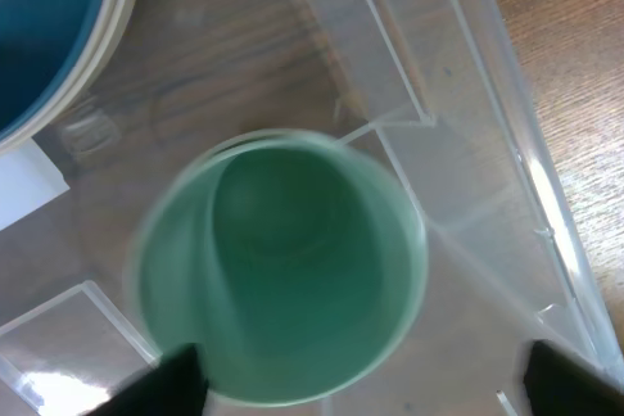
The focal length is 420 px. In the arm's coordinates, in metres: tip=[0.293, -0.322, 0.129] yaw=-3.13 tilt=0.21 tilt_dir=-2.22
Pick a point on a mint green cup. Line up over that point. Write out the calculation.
Mint green cup: pixel (310, 240)
Going straight down, the gripper lands at: (335, 213)
Error right in the image ≈ -0.013 m
Error up in the image ≈ -0.014 m
Image right, in the arm's axes = (cos(yaw), sin(yaw)) = (cos(-3.13), sin(-3.13)) = (-1.000, -0.012)
Image up, in the arm's axes = (-sin(yaw), cos(yaw)) = (0.012, -1.000)
Move = error right · image right + error up · image up = -0.013 · (-1.000, -0.012) + (-0.014) · (0.012, -1.000) = (0.013, 0.014) m
Target = tip + move = (0.293, -0.322) + (0.013, 0.014) = (0.306, -0.308) m
Distance to move = √(0.013² + 0.014²) = 0.019 m
Lined up to begin with (within 0.02 m)? 0.019 < 0.02, so yes
